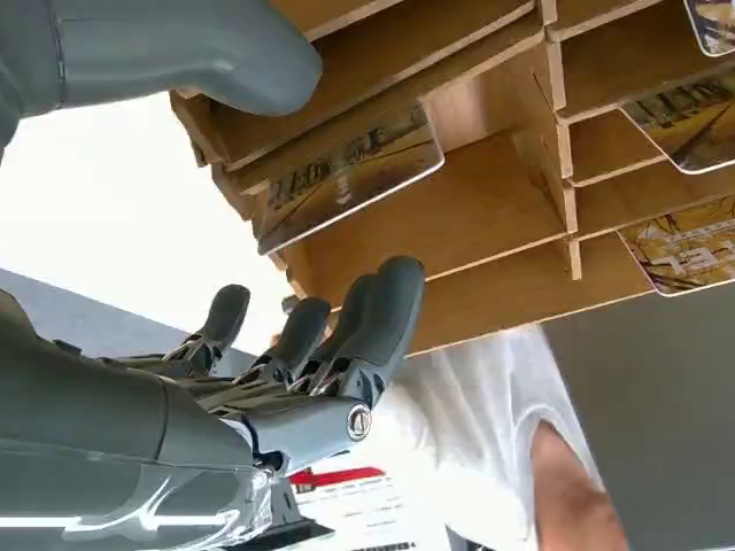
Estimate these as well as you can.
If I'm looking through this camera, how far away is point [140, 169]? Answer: Roughly 288 millimetres
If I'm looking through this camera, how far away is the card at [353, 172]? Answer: Roughly 133 millimetres
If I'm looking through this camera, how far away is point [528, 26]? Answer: Roughly 135 millimetres
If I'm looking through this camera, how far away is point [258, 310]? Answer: Roughly 505 millimetres
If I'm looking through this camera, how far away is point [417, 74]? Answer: Roughly 143 millimetres
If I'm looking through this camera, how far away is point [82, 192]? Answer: Roughly 290 millimetres
